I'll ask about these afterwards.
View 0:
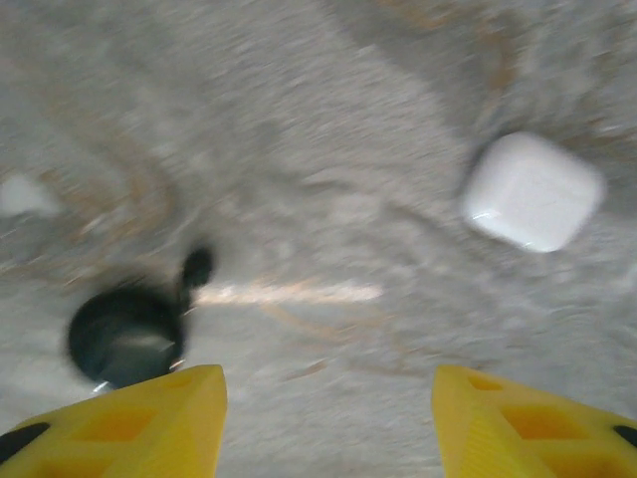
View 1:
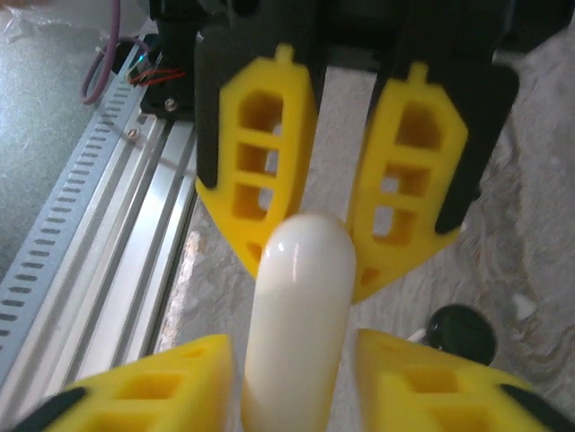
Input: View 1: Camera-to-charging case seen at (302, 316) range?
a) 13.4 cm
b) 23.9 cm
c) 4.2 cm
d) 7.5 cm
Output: d) 7.5 cm
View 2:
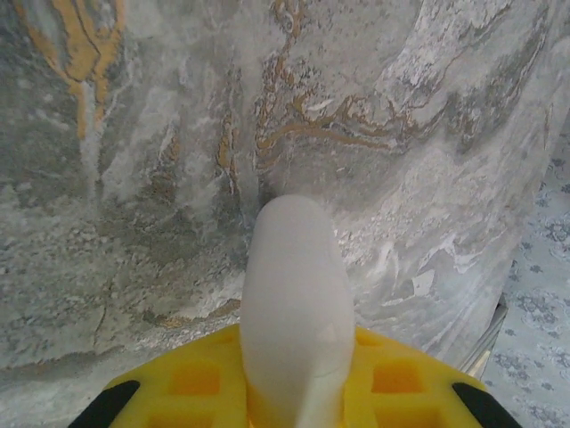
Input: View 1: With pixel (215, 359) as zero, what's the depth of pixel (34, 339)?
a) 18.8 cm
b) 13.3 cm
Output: a) 18.8 cm
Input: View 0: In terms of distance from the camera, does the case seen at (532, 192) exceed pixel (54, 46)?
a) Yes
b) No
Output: a) Yes
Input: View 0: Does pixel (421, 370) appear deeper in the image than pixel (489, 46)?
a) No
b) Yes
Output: b) Yes
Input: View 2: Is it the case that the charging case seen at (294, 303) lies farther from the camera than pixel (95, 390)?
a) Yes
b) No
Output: b) No
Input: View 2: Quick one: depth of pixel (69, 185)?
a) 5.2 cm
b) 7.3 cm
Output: b) 7.3 cm
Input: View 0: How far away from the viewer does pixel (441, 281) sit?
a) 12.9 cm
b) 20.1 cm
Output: b) 20.1 cm
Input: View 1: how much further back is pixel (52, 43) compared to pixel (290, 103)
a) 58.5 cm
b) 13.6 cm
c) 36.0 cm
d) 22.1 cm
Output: c) 36.0 cm
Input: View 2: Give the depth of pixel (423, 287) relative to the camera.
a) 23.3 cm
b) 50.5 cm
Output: a) 23.3 cm
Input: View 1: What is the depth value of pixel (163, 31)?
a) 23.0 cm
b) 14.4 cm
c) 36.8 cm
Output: c) 36.8 cm
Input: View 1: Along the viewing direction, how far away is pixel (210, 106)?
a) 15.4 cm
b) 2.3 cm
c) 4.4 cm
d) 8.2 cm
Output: d) 8.2 cm
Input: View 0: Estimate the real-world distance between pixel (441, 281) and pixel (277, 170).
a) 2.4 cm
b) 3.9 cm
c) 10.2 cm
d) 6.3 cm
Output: c) 10.2 cm
